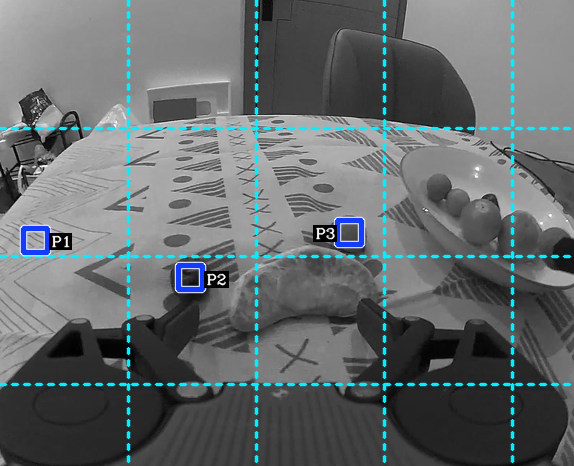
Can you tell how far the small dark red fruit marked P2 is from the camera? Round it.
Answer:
0.16 m.
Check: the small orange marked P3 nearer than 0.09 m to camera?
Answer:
No.
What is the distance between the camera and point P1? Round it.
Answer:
0.19 m.
